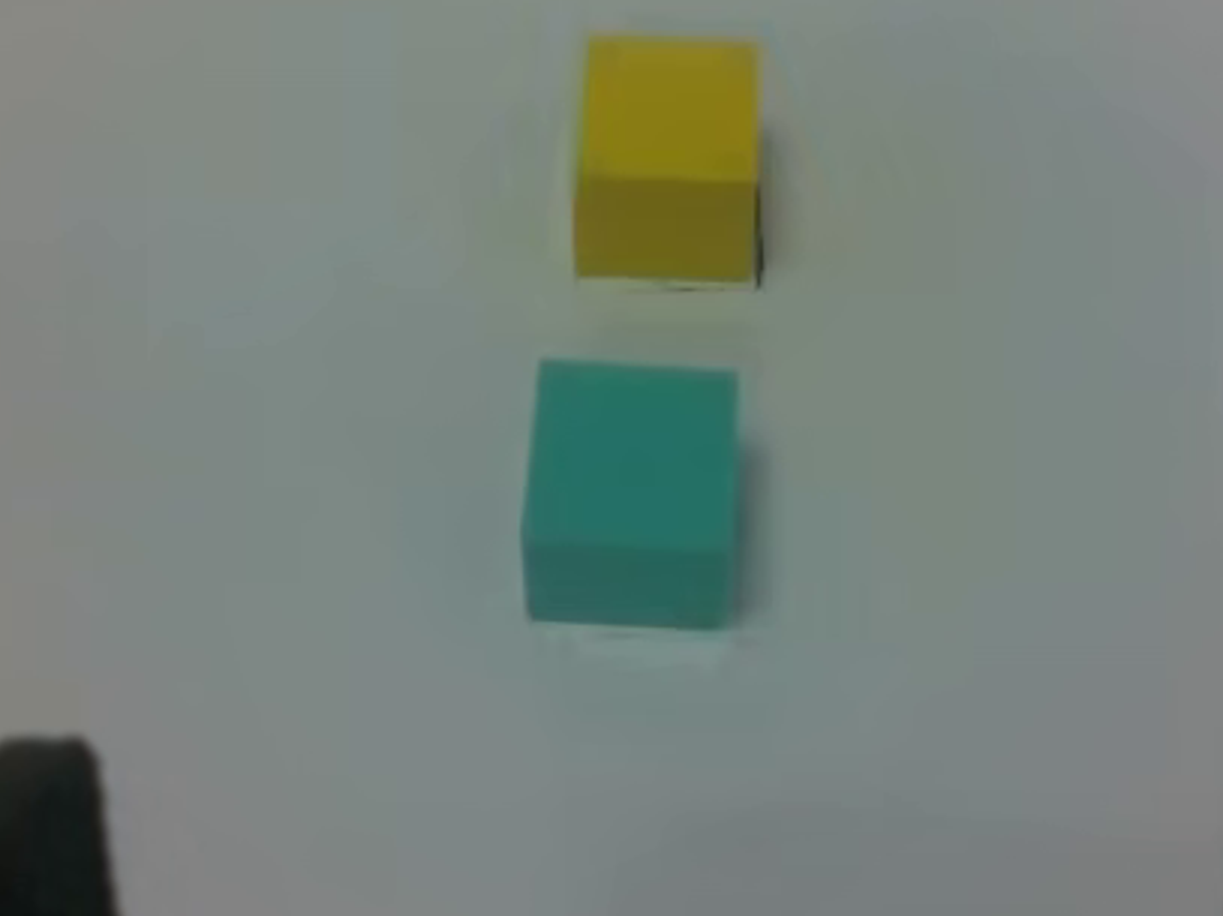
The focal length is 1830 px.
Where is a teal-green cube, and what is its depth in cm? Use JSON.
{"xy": [632, 494], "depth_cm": 35.3}
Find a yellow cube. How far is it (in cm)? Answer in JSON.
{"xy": [665, 157], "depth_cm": 39.9}
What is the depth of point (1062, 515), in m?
0.39
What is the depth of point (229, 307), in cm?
42.0
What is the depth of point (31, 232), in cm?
43.2
